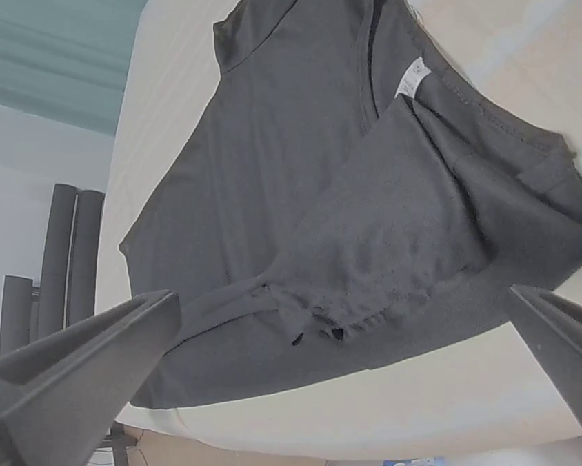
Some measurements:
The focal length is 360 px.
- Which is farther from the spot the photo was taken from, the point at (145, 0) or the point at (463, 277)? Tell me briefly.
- The point at (145, 0), I'd say.
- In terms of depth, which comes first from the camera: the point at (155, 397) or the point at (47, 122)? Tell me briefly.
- The point at (155, 397) is nearer the lens.
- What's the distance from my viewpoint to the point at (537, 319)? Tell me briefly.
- I'd say 7.5 centimetres.
